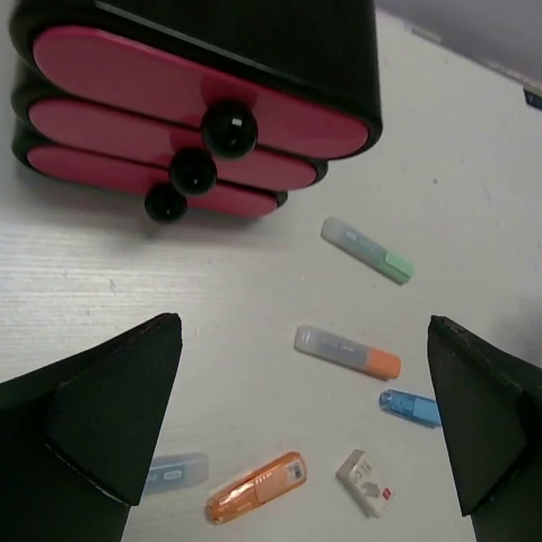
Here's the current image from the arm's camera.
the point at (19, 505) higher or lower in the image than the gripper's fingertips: lower
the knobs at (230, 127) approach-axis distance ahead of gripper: 4.7 inches
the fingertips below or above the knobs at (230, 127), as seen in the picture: below
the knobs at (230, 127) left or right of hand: left
